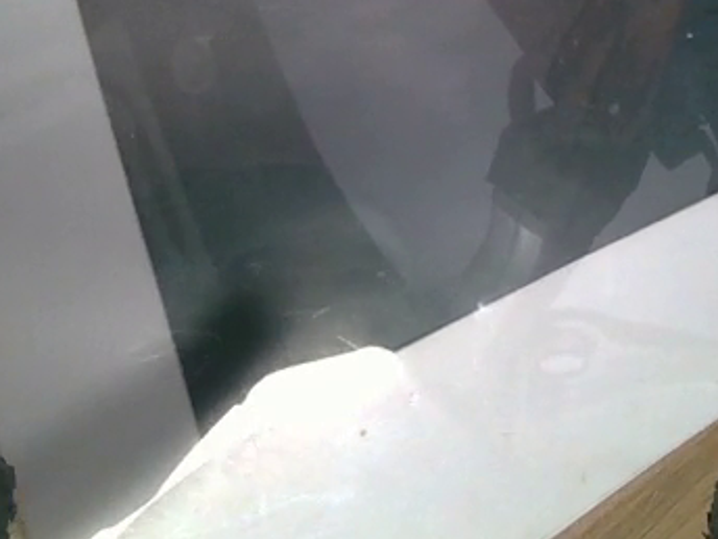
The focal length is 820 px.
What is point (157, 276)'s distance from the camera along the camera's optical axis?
0.378ft

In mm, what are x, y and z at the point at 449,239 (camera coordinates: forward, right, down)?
(142, 16, -5)

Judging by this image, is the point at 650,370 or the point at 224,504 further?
the point at 650,370

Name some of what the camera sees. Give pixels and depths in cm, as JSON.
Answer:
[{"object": "mat", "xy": [568, 397], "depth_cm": 16.5}]

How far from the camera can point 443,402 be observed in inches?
5.82

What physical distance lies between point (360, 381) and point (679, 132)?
0.09 m

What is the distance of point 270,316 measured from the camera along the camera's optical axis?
0.13 metres

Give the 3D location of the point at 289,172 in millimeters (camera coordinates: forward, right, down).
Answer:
(123, -11, -15)

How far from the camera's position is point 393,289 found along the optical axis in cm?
13.7

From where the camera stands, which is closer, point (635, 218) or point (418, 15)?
point (418, 15)

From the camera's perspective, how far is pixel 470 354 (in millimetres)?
149

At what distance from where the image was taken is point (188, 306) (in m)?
0.12

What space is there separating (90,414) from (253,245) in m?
0.03

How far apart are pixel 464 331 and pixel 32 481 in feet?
0.24

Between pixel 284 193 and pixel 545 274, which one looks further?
pixel 545 274

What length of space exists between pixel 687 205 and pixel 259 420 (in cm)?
10.4

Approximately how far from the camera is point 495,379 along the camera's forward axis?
154mm

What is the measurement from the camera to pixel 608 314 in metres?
0.17
